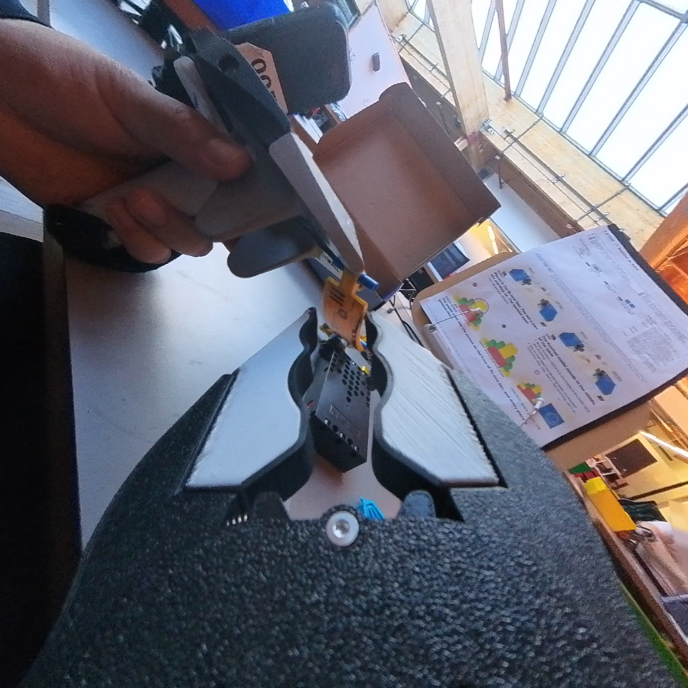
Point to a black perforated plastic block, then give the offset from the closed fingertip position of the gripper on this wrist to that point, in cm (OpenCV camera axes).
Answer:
(340, 413), offset (-0.2, 6.8, 7.3)

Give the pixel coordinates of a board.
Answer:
[558, 335]

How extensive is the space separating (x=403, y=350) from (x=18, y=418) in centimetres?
14.8

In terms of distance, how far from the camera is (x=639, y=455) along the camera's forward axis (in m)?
3.40

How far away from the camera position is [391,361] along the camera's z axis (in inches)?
3.98

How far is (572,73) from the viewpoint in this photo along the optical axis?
15.788 ft

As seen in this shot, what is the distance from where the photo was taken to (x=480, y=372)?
1.503 ft

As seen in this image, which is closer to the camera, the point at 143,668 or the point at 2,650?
the point at 143,668

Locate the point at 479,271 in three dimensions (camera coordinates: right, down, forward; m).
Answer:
(0.241, -0.129, 0.514)

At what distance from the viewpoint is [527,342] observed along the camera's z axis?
467 millimetres

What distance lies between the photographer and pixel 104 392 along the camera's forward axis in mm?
133

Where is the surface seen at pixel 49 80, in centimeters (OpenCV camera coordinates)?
(-12.1, -10.9, 11.9)

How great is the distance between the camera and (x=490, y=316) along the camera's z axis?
19.19 inches

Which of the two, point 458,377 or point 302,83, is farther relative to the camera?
point 302,83

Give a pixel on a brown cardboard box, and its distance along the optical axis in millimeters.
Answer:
[402,186], 615 millimeters

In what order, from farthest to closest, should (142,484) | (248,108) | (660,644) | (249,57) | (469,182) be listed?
1. (469,182)
2. (660,644)
3. (249,57)
4. (248,108)
5. (142,484)

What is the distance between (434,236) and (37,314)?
62.5 centimetres

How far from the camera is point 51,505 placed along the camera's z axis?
10.4 cm

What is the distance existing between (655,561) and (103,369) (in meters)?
2.56

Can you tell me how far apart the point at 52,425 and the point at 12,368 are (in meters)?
0.03
